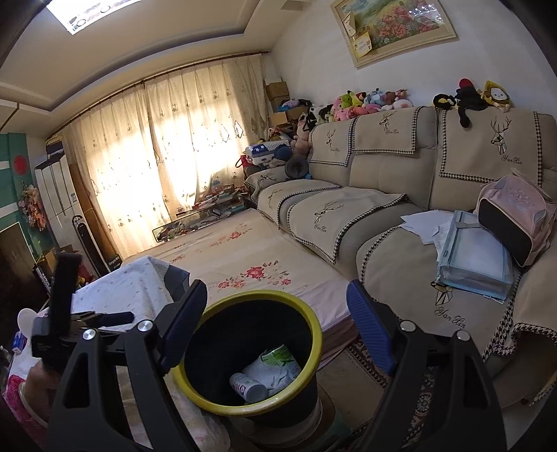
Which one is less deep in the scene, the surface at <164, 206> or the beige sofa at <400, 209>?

The beige sofa at <400, 209>.

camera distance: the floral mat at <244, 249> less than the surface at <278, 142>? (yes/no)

Yes.

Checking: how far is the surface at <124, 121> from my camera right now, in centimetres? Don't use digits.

Two hundred three centimetres.

